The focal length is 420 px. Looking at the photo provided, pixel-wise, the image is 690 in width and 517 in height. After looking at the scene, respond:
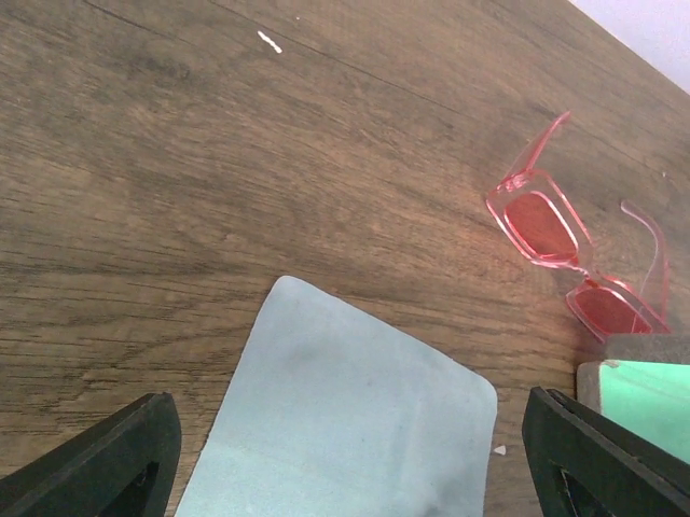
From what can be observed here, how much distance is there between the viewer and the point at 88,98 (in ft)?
0.543

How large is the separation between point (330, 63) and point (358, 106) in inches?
1.13

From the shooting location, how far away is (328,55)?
0.783ft

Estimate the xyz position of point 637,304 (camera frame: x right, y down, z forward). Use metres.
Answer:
(0.174, 0.025, 0.252)

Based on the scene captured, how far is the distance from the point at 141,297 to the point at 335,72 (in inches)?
6.35

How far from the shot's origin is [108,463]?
2.69 inches

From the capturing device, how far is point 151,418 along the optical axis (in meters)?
0.082

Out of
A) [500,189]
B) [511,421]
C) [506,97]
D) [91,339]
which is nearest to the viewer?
[91,339]

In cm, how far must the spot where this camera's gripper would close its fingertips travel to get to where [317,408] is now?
8.8

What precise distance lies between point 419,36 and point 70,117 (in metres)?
0.225

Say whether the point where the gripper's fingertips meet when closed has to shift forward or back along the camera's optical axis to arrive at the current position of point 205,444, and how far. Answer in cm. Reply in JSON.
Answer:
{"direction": "forward", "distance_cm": 5.7}

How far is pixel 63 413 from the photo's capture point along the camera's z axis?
13.4 centimetres

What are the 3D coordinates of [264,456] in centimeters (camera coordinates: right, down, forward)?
(-3.3, 7.5, 16.2)

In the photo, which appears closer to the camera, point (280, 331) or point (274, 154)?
point (280, 331)

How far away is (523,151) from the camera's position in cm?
31.3

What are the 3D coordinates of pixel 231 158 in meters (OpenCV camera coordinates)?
(-0.053, -0.047, 0.190)

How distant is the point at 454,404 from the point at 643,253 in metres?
0.264

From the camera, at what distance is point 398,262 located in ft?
0.728

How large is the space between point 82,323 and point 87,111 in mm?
83

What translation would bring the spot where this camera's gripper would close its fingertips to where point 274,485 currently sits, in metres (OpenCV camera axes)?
(-0.029, 0.051, 0.065)

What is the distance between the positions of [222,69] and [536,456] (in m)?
0.201

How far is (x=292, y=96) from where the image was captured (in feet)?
0.712

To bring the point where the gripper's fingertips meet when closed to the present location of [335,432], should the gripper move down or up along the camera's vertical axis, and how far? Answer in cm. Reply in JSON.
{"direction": "down", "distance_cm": 3.8}

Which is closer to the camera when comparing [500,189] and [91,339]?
[91,339]

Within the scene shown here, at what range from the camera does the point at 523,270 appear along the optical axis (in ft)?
0.898

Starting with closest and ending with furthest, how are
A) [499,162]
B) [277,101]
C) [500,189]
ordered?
[277,101], [500,189], [499,162]

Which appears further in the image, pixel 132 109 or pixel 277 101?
pixel 277 101
